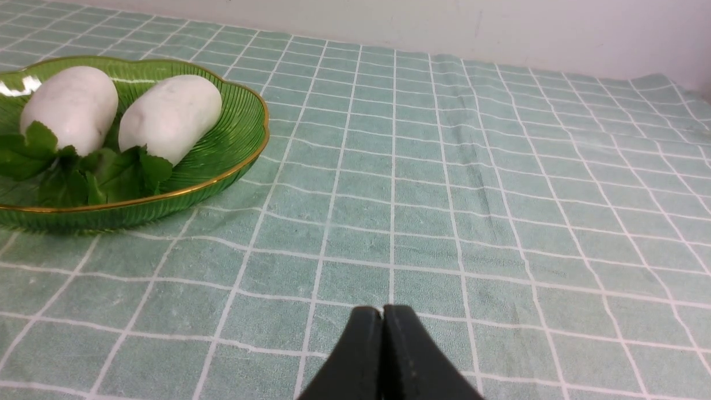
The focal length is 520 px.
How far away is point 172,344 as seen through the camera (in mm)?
278

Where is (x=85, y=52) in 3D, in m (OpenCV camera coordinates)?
(-0.301, -0.165, 0.595)

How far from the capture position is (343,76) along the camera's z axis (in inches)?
24.79

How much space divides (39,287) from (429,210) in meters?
0.265

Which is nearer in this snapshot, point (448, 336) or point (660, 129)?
point (448, 336)

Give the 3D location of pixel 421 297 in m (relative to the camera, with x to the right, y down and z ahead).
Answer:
(0.042, 0.062, 0.329)

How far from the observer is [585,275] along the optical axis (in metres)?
0.364

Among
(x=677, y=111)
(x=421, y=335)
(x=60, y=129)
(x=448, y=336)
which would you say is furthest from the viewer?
(x=677, y=111)

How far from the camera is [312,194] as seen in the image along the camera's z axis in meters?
0.412

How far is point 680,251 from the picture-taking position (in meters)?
0.402

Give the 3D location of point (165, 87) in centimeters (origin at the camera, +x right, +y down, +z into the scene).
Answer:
(-14.4, -8.5, 40.4)

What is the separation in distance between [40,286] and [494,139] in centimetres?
41.0

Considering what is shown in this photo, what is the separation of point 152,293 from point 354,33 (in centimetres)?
52.9

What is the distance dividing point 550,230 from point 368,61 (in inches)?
14.54

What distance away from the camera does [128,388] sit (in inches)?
10.02

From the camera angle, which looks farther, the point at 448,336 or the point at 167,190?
the point at 167,190

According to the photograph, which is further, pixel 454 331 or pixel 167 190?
pixel 167 190

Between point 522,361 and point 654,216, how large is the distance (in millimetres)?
230

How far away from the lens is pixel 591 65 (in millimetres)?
733

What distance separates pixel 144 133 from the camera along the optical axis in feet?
1.197

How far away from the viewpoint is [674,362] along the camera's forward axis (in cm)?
30.6

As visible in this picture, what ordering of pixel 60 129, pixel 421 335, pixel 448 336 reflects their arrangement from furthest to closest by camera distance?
pixel 60 129 → pixel 448 336 → pixel 421 335

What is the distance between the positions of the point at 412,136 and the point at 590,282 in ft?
0.732
